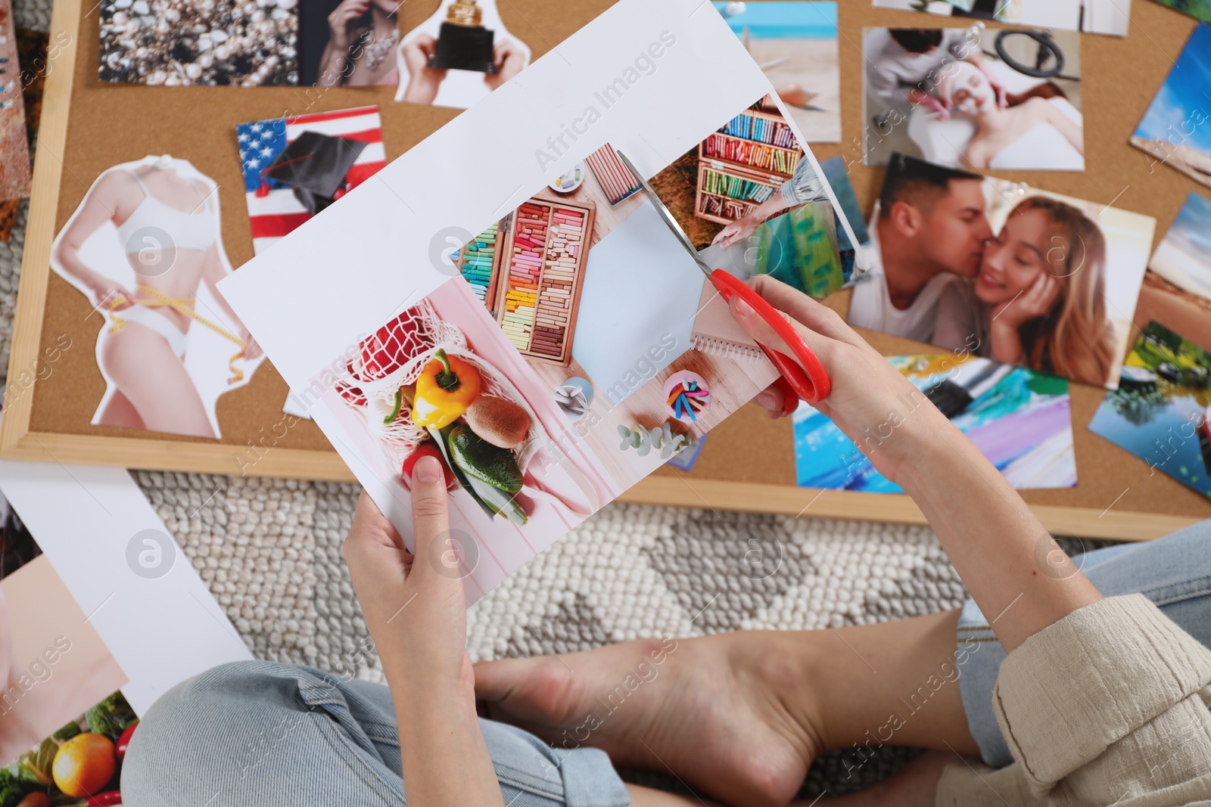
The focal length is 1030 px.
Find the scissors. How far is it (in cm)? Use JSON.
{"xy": [730, 287], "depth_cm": 52.3}
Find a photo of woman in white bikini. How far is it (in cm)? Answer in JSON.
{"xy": [157, 296], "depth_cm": 64.5}
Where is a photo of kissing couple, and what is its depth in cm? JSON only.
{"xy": [1002, 270], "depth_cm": 65.9}
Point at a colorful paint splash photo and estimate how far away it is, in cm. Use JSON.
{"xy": [974, 407], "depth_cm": 66.5}
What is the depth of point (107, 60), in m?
0.65
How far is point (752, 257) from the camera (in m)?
0.56
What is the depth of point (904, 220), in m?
0.66
